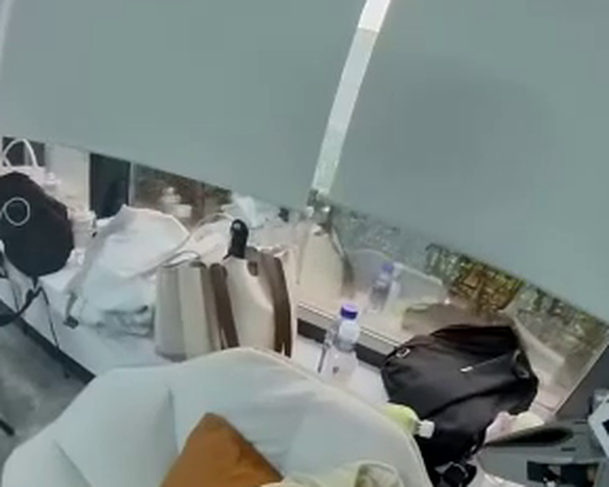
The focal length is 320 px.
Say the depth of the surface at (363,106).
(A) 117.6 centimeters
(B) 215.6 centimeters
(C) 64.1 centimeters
C
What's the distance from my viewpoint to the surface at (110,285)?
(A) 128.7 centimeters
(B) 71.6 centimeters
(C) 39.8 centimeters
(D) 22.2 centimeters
B
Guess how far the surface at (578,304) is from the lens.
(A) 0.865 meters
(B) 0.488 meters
B
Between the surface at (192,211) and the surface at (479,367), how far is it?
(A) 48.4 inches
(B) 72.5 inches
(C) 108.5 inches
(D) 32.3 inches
A
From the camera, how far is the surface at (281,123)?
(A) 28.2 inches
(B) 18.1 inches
A
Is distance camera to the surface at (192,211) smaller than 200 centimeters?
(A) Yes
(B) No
A
